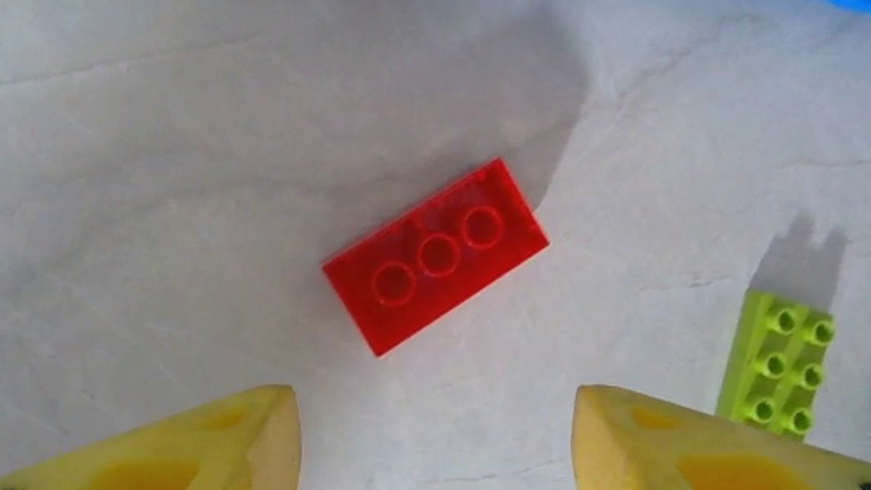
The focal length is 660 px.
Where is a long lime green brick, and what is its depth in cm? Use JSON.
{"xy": [772, 380], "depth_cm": 23.5}
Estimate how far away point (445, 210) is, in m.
0.20
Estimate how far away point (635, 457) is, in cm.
6.9
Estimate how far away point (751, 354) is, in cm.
23.5
